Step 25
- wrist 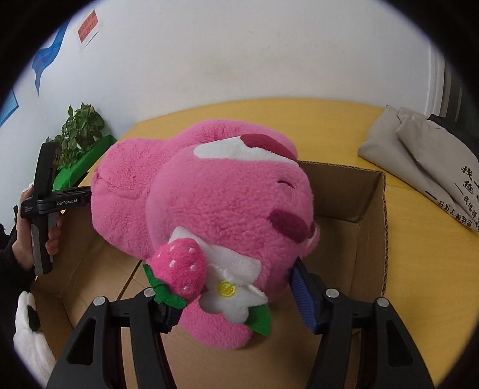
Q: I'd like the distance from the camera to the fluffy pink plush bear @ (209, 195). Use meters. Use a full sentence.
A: Relative to the camera, the fluffy pink plush bear @ (209, 195) sits at a depth of 0.099 meters.
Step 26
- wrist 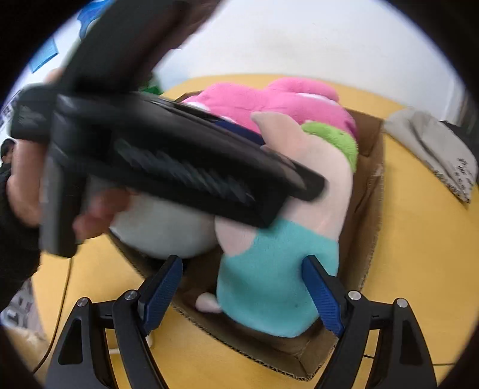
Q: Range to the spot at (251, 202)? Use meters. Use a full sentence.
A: The distance between the lens and the spot at (251, 202) is 0.071 meters.
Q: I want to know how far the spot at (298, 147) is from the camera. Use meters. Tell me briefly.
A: The spot at (298, 147) is at a depth of 0.111 meters.
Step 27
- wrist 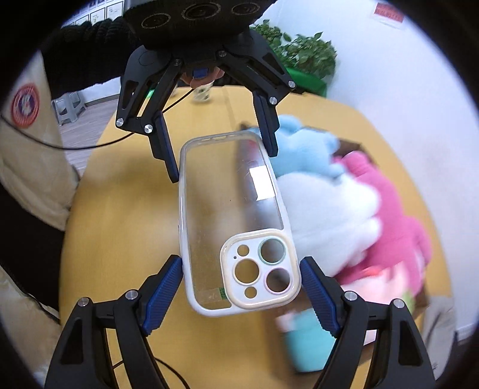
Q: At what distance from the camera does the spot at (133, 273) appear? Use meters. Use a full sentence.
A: In this image, the depth of the spot at (133, 273) is roughly 0.257 meters.
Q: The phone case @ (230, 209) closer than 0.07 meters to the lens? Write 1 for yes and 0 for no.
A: 0
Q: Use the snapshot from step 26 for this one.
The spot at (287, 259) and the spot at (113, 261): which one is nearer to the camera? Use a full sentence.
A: Comparing the spot at (287, 259) and the spot at (113, 261), the smaller distance from the camera belongs to the spot at (287, 259).
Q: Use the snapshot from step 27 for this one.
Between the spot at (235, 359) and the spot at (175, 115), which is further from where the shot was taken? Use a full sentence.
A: Of the spot at (175, 115) and the spot at (235, 359), the more distant from the viewpoint is the spot at (175, 115).
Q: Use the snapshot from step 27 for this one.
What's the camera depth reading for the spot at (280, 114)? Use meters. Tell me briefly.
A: The depth at the spot at (280, 114) is 0.572 meters.
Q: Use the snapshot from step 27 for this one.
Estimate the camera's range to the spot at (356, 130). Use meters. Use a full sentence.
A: Along the camera's viewing axis, the spot at (356, 130) is 0.647 meters out.
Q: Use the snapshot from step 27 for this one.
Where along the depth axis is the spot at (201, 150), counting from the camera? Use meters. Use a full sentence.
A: The estimated depth of the spot at (201, 150) from the camera is 0.176 meters.
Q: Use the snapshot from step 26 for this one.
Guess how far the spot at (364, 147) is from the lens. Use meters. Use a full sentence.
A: The spot at (364, 147) has a depth from the camera of 0.248 meters.
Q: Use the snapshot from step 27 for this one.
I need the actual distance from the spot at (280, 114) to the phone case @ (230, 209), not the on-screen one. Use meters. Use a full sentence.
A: The direct distance between the spot at (280, 114) and the phone case @ (230, 209) works out to 0.552 meters.
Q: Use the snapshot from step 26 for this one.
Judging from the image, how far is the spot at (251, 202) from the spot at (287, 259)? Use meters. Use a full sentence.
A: distance from the spot at (251, 202) to the spot at (287, 259) is roughly 0.057 meters
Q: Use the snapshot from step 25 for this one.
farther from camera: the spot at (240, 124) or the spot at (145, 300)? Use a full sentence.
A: For the spot at (240, 124) versus the spot at (145, 300), the deeper object is the spot at (240, 124).
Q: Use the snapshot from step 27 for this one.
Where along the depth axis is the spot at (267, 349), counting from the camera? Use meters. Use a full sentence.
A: In camera coordinates, the spot at (267, 349) has a depth of 0.229 meters.
